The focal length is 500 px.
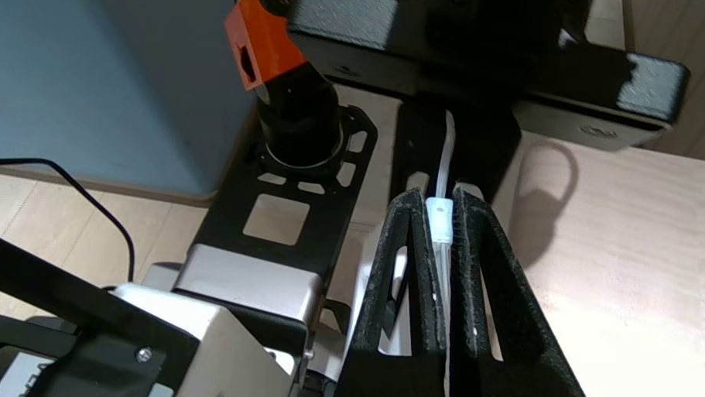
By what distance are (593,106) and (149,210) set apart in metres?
1.384

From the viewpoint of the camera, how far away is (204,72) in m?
1.102

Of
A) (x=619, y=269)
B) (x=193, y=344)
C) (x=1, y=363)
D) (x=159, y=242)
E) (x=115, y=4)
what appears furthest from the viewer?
(x=159, y=242)

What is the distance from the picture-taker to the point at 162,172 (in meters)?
1.264

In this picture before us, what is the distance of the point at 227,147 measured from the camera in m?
1.257

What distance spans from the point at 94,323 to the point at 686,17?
57.92 inches

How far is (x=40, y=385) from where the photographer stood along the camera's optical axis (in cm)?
22.5

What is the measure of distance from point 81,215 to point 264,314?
1.131 meters

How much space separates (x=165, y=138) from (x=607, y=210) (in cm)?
97.7

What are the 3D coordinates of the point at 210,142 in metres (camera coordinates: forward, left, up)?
(1.188, 0.322, 0.129)

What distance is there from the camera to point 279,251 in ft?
1.731

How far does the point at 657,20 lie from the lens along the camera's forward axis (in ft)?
4.724

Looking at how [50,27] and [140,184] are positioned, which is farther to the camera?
[140,184]

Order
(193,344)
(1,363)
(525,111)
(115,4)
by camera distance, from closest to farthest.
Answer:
(525,111)
(193,344)
(1,363)
(115,4)

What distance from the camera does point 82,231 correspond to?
1.386 metres

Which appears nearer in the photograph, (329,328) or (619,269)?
(619,269)

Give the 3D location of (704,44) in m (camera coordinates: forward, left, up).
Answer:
(1.068, -0.793, 0.348)

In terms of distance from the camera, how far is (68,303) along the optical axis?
0.212m

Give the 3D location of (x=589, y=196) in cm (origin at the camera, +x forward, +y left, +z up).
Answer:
(37.7, -18.6, 0.2)

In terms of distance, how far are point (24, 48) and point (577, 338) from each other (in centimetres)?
105.6

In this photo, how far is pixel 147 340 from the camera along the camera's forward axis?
234 millimetres

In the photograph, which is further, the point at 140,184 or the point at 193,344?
the point at 140,184

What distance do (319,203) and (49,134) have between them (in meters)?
0.984
